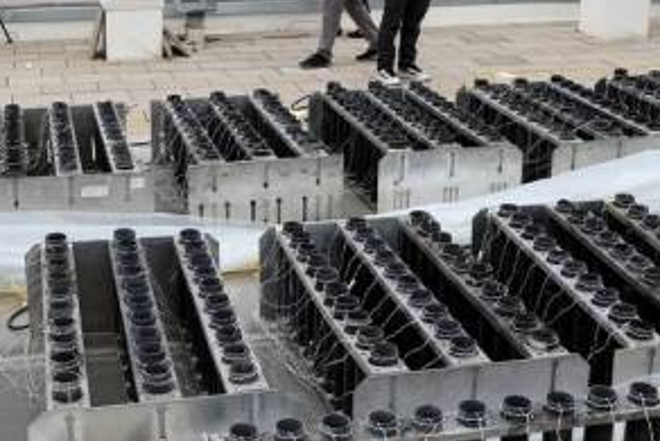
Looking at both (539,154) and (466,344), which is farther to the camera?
(539,154)

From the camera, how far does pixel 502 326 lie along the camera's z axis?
376 centimetres

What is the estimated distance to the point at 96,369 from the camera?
13.4ft

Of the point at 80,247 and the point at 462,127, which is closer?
the point at 80,247

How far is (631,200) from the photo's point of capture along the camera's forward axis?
15.9ft

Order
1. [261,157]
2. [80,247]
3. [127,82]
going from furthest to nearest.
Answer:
1. [127,82]
2. [261,157]
3. [80,247]

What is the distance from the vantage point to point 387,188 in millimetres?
5494

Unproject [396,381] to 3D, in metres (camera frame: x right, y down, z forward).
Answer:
(0.19, 0.47, 3.38)

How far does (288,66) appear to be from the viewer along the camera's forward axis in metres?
9.32

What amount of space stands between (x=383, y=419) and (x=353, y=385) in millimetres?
455

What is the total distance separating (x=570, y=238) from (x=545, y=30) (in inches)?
268

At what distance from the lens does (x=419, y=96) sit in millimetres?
6433

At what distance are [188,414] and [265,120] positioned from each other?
3.00 metres

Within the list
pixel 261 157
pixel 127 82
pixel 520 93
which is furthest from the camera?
pixel 127 82

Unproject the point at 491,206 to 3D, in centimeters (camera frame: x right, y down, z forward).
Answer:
(71, -6, 506)

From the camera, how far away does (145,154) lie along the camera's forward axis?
6662 millimetres

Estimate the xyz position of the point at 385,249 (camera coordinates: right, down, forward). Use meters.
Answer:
(0.21, 0.11, 4.33)

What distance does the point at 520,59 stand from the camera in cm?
970

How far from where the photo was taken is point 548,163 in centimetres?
588

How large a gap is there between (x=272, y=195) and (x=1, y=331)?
56.8 inches

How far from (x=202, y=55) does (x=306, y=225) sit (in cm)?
543

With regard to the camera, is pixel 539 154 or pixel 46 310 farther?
pixel 539 154

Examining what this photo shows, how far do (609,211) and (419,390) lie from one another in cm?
177
